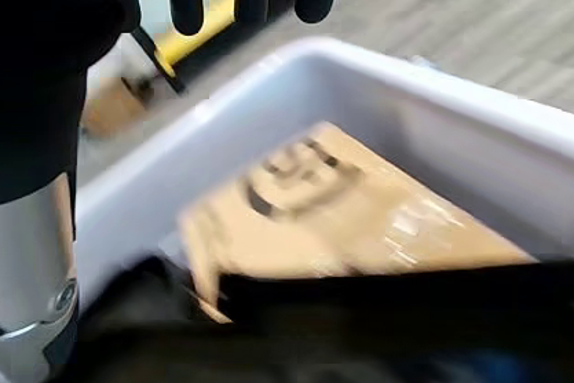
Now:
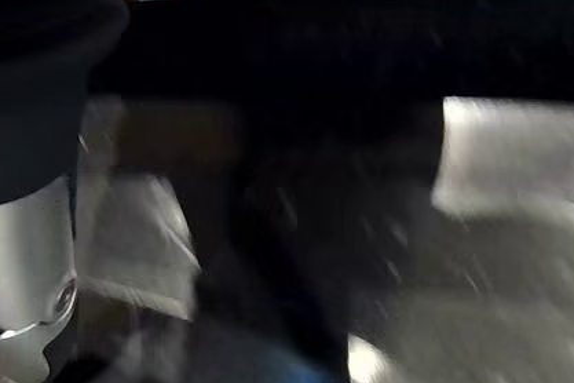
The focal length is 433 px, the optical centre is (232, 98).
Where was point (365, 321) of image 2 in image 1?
out of view
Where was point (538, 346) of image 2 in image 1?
out of view
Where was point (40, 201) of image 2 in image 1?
on the gripper
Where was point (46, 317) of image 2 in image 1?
on the gripper
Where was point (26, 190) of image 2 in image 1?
on the gripper
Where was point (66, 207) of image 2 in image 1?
on the gripper
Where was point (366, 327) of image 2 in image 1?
out of view
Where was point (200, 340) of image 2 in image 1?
out of view
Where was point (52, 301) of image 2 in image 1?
on the gripper
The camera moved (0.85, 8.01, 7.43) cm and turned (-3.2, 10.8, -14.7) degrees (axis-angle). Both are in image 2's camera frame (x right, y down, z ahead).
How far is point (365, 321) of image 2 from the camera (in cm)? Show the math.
Same point in image 1: out of view, so can't triangulate
Depth ≈ 10.9 cm
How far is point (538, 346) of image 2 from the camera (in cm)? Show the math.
Same point in image 1: out of view, so can't triangulate
Depth ≈ 10.1 cm
